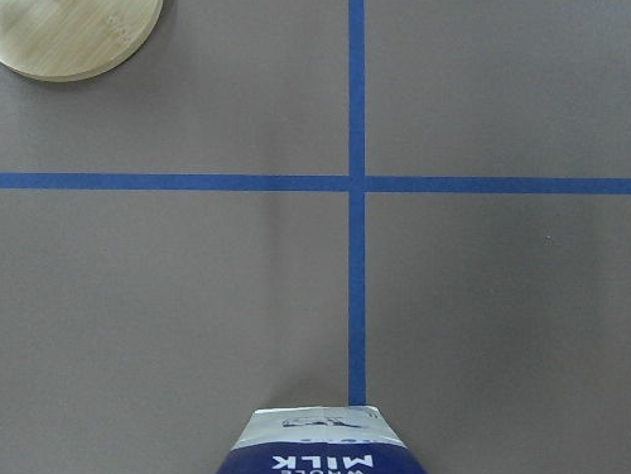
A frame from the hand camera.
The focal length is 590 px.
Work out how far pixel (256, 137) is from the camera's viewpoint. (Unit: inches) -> approx. 15 in
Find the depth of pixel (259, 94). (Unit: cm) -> approx. 37 cm
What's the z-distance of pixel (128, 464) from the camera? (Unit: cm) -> approx. 34 cm
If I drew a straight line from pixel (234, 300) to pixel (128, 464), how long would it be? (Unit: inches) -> approx. 4 in
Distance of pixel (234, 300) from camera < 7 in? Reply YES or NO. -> NO
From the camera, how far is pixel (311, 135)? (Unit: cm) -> approx. 37 cm
